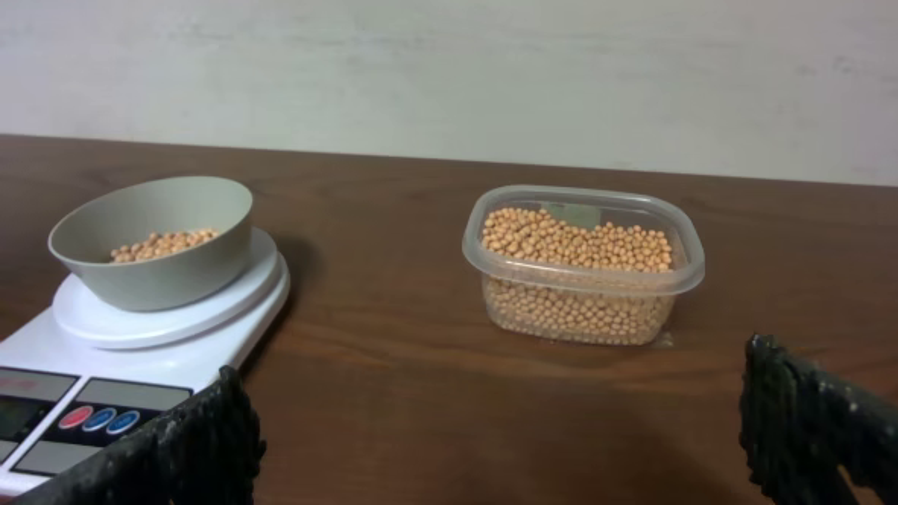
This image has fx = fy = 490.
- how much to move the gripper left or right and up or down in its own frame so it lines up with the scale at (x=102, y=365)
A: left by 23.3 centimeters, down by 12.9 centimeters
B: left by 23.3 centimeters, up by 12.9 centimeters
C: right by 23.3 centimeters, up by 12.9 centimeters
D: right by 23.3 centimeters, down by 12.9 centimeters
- A
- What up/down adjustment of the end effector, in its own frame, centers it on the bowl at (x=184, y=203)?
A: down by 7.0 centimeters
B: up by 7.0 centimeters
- A
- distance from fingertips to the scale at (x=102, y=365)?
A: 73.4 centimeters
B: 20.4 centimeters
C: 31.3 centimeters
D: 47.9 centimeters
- C
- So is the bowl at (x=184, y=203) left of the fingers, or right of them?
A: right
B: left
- B
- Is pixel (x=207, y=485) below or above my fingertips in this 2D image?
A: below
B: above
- A
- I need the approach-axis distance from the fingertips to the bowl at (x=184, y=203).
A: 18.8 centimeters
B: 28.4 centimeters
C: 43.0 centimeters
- B
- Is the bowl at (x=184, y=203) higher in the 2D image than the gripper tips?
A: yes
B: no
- A
